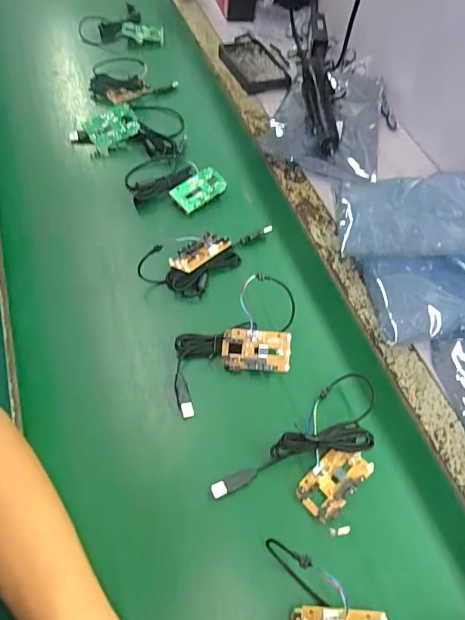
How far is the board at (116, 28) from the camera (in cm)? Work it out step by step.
Opposite edges: (78, 28), (163, 28)
Actual size ≈ 17.3 cm
Size in pixels = 163 - 78 = 85 px
Focal length ≈ 430 px
Depth = focal length · actual size / size in pixels = 430 · 17.3 / 85 = 87.5 cm
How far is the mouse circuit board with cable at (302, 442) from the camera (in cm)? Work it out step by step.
Opposite edges: (216, 500), (362, 375)
Actual size ≈ 19.4 cm
Size in pixels = √((362 - 216)² + (500 - 375)²) = 192 px
Depth = focal length · actual size / size in pixels = 430 · 19.4 / 192 = 43.4 cm
